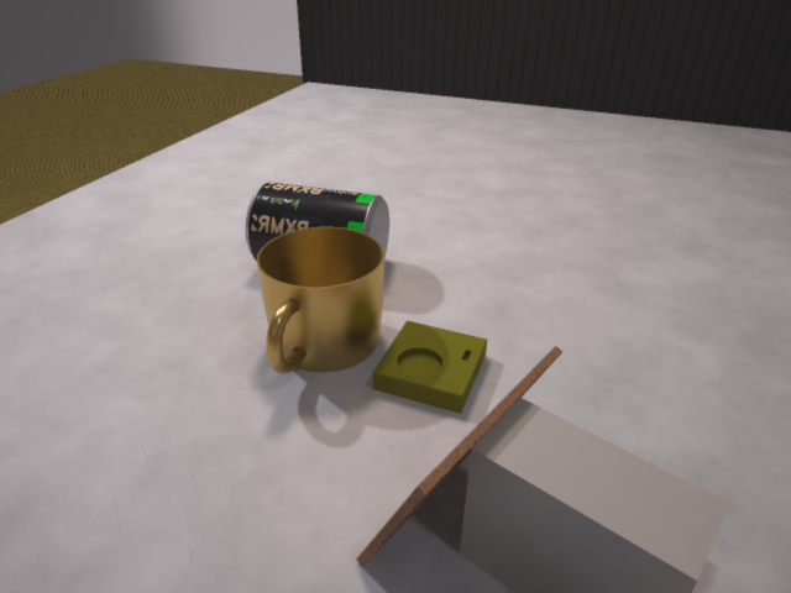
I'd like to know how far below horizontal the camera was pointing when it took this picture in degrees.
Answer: roughly 33°
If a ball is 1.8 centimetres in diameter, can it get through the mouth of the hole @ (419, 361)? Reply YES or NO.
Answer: YES
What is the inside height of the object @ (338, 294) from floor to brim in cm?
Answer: roughly 7.1 centimetres
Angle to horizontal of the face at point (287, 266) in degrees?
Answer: roughly 88°
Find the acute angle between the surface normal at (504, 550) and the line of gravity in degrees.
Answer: roughly 90°
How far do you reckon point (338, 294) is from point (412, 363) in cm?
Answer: roughly 7.5 centimetres
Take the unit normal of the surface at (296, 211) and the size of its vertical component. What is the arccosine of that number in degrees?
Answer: roughly 41°
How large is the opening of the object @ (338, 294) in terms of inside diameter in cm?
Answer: roughly 8.5 centimetres
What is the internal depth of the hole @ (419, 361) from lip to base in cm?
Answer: roughly 0.6 centimetres
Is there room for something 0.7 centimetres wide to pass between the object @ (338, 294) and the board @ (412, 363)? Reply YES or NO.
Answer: YES
